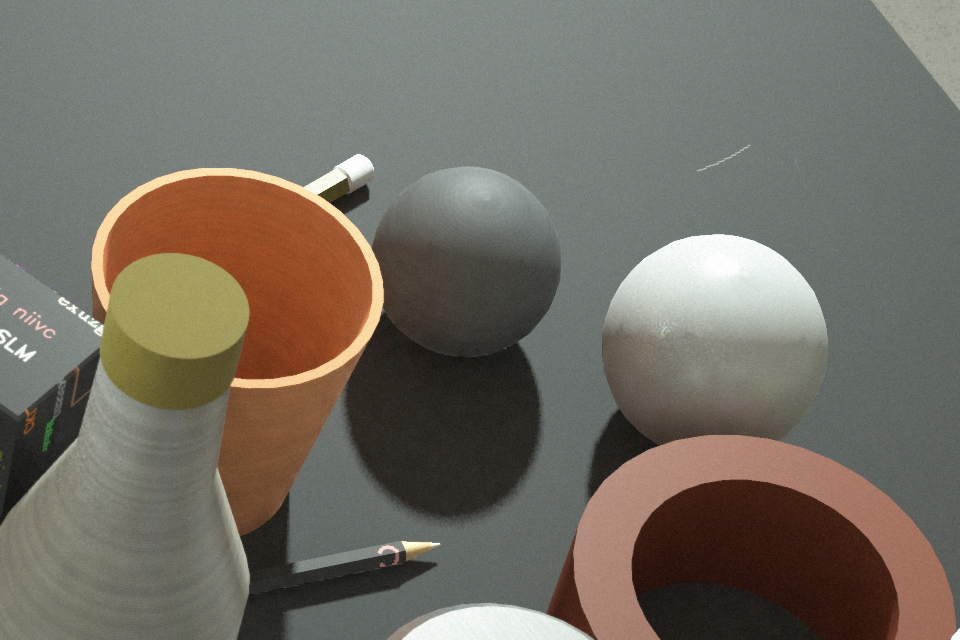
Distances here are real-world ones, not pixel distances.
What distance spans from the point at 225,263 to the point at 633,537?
0.14 m

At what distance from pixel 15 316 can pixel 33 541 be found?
0.201 ft

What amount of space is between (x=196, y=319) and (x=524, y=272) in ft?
0.97

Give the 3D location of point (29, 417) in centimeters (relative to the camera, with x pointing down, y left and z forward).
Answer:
(2.2, 10.4, 84.3)

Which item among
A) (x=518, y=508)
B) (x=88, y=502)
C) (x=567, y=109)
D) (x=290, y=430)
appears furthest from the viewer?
(x=567, y=109)

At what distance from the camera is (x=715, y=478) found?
1025mm

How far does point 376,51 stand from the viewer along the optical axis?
3.877 ft

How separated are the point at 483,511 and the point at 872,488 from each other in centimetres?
11.4

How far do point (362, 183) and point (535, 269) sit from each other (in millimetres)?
88

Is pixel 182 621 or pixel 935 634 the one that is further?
pixel 935 634

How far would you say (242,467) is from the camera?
3.286 feet

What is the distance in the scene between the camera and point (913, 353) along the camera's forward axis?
1142 millimetres

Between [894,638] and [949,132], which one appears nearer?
[894,638]

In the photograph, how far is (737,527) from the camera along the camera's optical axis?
1.04m

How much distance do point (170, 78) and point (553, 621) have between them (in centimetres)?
31.7

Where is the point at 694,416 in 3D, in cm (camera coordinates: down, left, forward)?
(2.8, -6.2, 105.3)

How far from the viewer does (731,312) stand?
3.437ft

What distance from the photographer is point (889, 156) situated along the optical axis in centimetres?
119.9

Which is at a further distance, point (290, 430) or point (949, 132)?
point (949, 132)

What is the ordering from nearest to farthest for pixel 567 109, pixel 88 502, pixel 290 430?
pixel 88 502 < pixel 290 430 < pixel 567 109

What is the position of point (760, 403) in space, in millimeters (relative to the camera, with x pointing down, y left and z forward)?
(24, -81, 1052)

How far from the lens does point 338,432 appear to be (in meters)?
1.07

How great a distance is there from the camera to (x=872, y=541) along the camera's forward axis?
1022 millimetres
